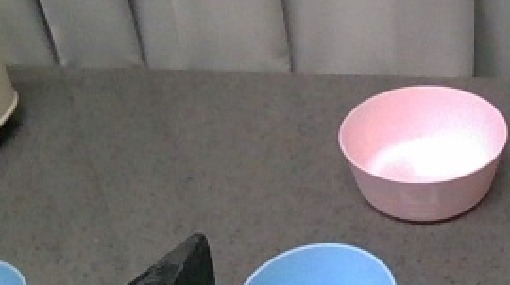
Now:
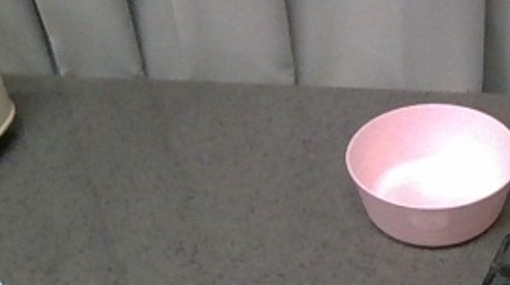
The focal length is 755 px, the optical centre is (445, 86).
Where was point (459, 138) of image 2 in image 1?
[448, 119]
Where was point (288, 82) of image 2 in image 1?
[283, 69]
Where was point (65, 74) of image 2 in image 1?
[66, 64]
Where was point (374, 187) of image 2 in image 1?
[367, 165]
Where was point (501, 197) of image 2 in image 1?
[488, 173]
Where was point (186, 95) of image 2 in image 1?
[184, 83]
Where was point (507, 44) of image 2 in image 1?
[496, 30]
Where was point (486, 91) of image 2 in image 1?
[477, 76]
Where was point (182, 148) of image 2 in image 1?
[180, 132]
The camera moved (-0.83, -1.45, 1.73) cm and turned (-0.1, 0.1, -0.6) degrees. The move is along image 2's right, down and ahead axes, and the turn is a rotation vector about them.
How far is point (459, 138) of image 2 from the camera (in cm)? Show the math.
Match in image 1: (448, 119)
Lens distortion: small
With the camera's turn undone = (448, 119) rotated by (0.1, -0.1, 0.6) degrees = (446, 118)
Parallax in y = 118 − 138 = -20 px
Pixels from centre = 118 − 86 = 32 px
Depth = (focal length × move down − pixels from centre × move ahead) / parallax = (755 × (-1.45) − 32 × 1.73) / (-20) = (-1094.75 − 55.36) / (-20) = -1150.11 / (-20) = 57.5 cm
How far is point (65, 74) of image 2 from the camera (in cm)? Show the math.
Match in image 1: (66, 64)
Lens distortion: small
With the camera's turn undone = (66, 64) rotated by (0.1, -0.1, 0.6) degrees = (65, 59)
Parallax in y = 59 − 74 = -15 px
Pixels from centre = 59 − 86 = -27 px
Depth = (focal length × move down − pixels from centre × move ahead) / parallax = (755 × (-1.45) − (-27) × 1.73) / (-15) = (-1094.75 − (-46.71)) / (-15) = -1048.04 / (-15) = 69.9 cm
